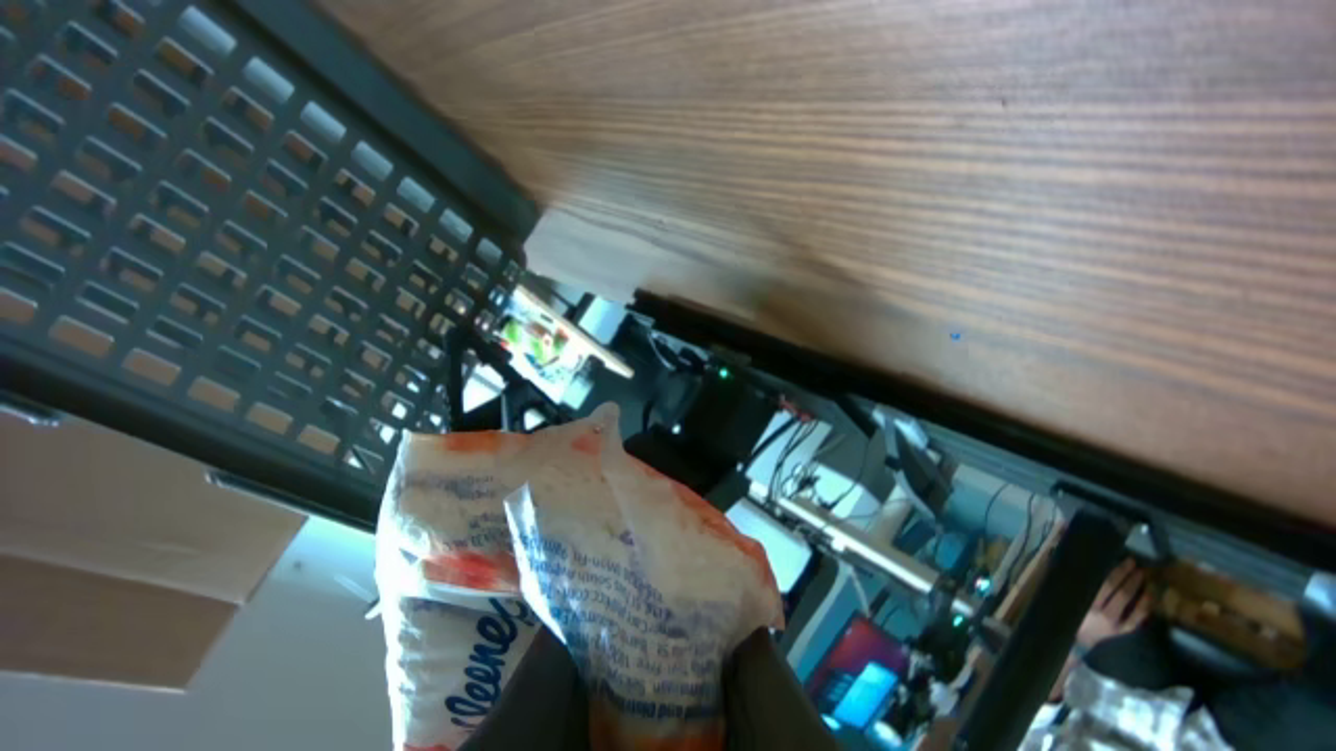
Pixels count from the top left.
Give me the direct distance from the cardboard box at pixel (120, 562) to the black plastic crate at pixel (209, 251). The vector from the cardboard box at pixel (120, 562) to the black plastic crate at pixel (209, 251) has a length of 27.0in.
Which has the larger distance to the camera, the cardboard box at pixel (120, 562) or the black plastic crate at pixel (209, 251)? Of the two, the cardboard box at pixel (120, 562) and the black plastic crate at pixel (209, 251), the farther is the cardboard box.
